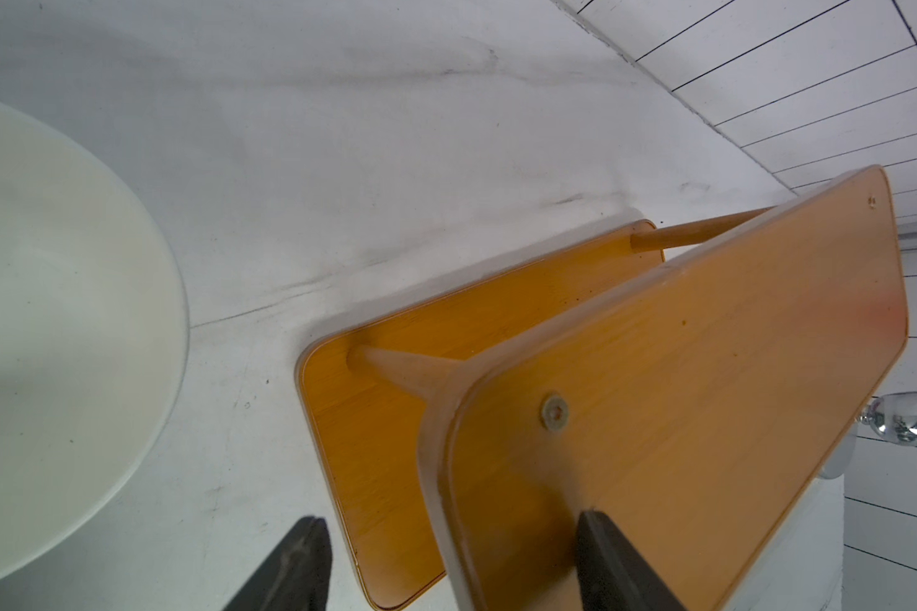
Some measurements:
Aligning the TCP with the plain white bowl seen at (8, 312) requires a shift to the left.
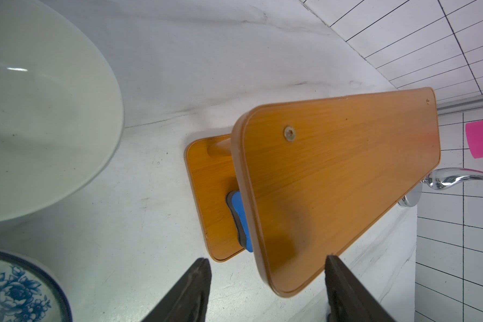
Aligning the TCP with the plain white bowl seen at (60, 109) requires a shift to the left.
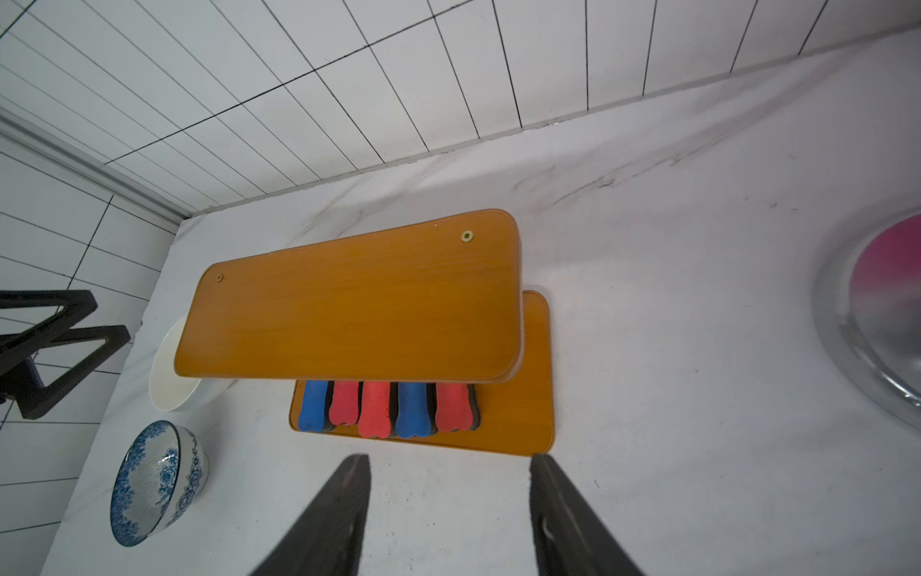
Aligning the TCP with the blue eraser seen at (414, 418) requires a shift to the left.
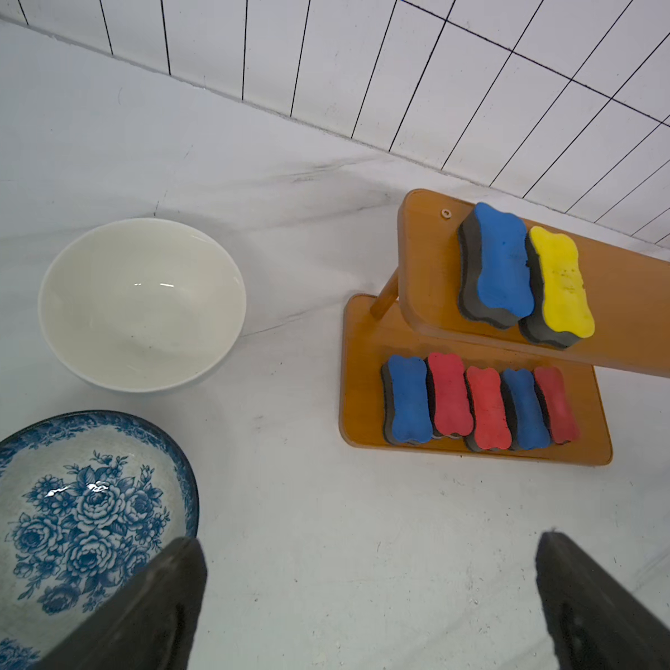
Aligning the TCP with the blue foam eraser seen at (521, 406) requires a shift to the right.
